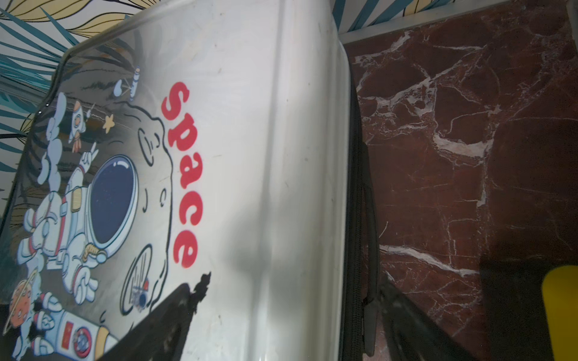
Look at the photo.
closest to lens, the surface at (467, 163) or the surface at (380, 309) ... the surface at (380, 309)
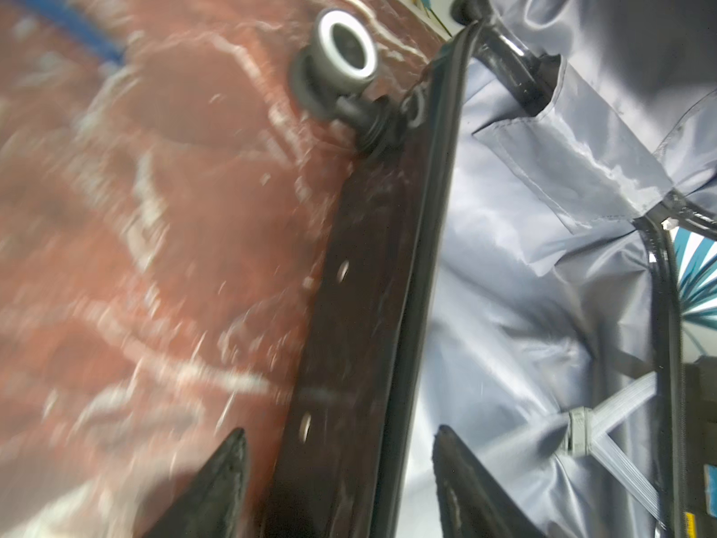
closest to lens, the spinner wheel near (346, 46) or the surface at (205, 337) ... the surface at (205, 337)
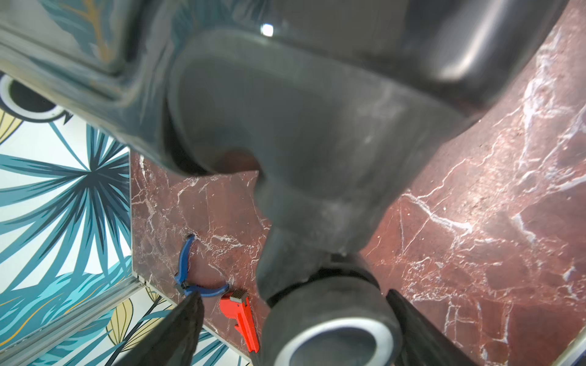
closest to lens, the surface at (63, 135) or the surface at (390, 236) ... the surface at (390, 236)
